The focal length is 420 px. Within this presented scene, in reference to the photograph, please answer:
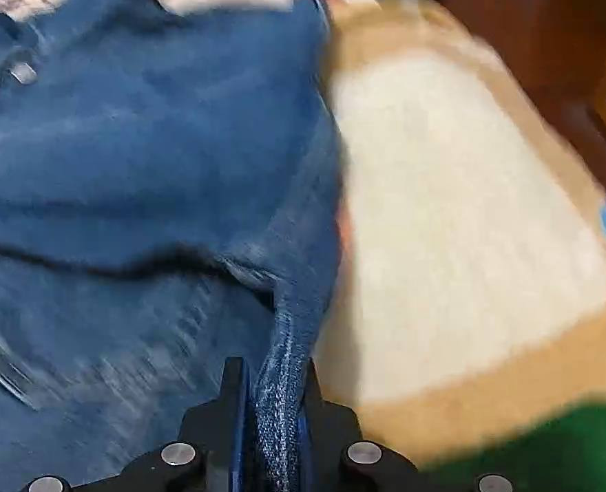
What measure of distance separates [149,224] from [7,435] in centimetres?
10.1

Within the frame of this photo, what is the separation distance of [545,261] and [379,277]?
0.253 ft

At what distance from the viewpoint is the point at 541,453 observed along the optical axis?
116 mm

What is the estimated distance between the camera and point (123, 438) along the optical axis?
0.112 metres

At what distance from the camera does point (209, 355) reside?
0.446 ft

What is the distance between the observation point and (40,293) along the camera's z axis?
0.153m

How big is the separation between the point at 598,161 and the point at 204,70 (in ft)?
3.302

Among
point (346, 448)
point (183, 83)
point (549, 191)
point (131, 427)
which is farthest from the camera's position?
point (183, 83)

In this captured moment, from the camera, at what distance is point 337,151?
197mm

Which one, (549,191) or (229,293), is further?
(549,191)

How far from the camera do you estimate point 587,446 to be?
113 mm

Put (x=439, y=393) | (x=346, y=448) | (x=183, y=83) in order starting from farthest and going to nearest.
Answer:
(x=183, y=83) → (x=439, y=393) → (x=346, y=448)

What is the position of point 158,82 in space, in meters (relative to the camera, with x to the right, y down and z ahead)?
(-0.090, -0.107, 0.248)

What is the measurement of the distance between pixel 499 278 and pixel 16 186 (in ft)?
0.765

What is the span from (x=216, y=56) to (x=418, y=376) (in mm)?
227

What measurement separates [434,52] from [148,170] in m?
0.197

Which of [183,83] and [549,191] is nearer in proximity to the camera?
[549,191]

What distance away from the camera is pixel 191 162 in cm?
18.3

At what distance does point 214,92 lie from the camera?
0.712 ft

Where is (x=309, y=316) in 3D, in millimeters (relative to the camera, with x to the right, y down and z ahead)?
(2, 21, 127)

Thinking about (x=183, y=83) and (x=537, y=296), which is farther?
(x=183, y=83)

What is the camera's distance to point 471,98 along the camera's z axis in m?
0.228

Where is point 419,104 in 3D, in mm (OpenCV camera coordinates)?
(66, -79, 223)
